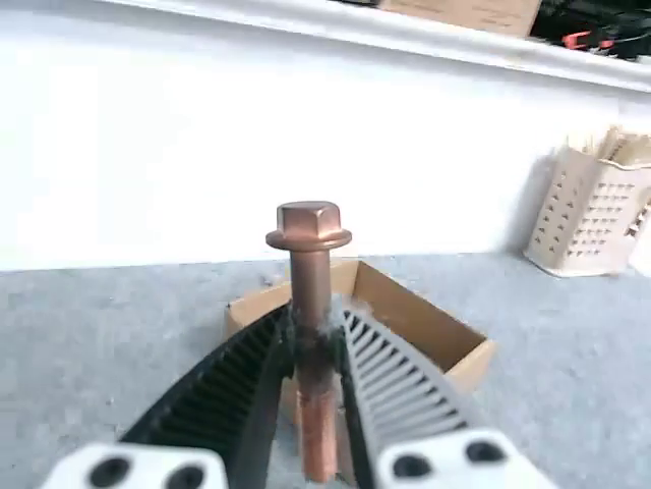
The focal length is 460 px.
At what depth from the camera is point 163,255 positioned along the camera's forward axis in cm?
47.8

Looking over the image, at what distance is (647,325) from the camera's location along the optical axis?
0.532m

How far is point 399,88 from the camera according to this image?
47.6cm

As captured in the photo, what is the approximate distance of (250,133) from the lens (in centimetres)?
44.7

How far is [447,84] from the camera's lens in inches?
19.34

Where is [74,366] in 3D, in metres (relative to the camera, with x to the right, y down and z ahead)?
(-0.185, 0.090, 0.340)

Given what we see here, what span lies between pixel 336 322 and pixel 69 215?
1.295 ft

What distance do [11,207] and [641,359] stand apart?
620mm

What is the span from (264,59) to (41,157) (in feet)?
0.695

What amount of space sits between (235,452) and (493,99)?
52.5 cm

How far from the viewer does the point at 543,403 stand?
38.5 cm

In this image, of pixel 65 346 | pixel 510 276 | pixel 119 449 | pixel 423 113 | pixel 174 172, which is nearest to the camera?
pixel 119 449

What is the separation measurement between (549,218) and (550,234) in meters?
0.021

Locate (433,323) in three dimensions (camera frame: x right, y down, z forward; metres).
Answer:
(0.094, 0.069, 0.400)

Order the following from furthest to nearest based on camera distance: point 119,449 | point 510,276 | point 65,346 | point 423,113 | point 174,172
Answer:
point 510,276
point 423,113
point 174,172
point 65,346
point 119,449

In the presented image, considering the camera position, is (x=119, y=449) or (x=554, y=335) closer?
(x=119, y=449)

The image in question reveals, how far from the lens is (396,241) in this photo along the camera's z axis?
57.0cm

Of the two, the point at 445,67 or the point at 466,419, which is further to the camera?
the point at 445,67

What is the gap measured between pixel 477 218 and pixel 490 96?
0.155 meters

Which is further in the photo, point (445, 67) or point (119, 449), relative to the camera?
point (445, 67)

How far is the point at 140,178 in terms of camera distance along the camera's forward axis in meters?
0.432

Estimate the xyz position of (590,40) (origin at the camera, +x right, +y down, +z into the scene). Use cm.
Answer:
(32.9, -25.3, 57.0)

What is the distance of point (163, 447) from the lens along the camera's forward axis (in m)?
0.077
